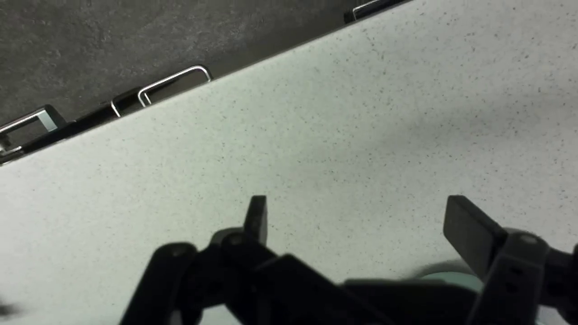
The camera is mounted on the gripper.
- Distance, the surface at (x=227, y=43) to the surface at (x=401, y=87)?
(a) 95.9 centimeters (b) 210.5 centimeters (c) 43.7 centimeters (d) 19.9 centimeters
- (a) 95.9 centimeters
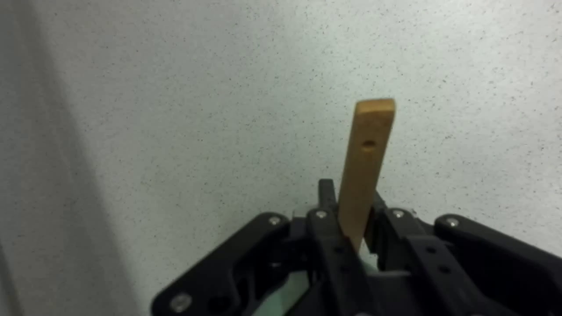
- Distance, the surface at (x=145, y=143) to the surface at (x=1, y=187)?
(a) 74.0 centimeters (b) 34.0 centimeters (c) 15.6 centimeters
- (c) 15.6 centimeters
